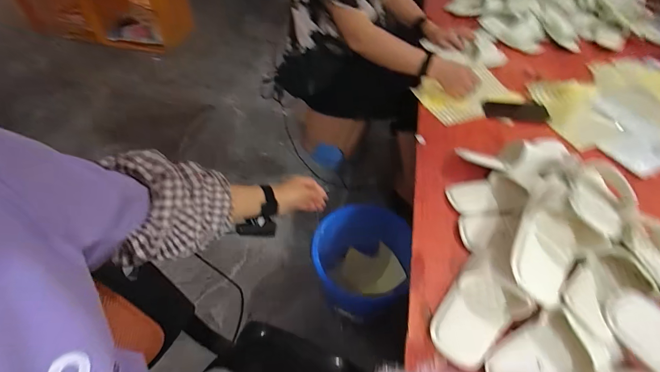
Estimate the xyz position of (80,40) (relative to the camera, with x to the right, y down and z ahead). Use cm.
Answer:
(-149.6, -87.1, 188.8)

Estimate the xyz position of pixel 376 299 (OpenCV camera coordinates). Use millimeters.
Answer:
(125, 307, 850)

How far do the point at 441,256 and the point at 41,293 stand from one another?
530 mm

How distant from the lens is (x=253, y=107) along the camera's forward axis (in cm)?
164.4

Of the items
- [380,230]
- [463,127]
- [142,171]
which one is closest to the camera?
[142,171]

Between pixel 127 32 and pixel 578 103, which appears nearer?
pixel 578 103

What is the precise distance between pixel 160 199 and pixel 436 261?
17.55 inches

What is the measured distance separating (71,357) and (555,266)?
58.7cm

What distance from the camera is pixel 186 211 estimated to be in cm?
35.8

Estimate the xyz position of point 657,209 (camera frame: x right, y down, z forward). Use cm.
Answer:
(67.3, 4.9, 64.8)

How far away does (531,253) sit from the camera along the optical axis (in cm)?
48.5

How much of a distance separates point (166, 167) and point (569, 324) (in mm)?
571

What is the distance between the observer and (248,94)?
68.94 inches

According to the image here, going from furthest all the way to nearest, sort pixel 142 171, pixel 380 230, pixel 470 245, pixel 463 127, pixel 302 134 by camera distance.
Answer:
pixel 302 134, pixel 380 230, pixel 463 127, pixel 470 245, pixel 142 171

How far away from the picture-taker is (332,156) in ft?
4.453

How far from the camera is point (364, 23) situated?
84.6cm

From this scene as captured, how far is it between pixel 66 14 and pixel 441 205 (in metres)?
2.311

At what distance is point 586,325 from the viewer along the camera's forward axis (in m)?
0.437

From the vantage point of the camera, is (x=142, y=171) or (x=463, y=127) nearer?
(x=142, y=171)

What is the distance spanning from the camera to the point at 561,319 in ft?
1.488

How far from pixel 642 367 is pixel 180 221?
2.002 feet

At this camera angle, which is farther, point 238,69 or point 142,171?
point 238,69

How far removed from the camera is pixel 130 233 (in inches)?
12.75
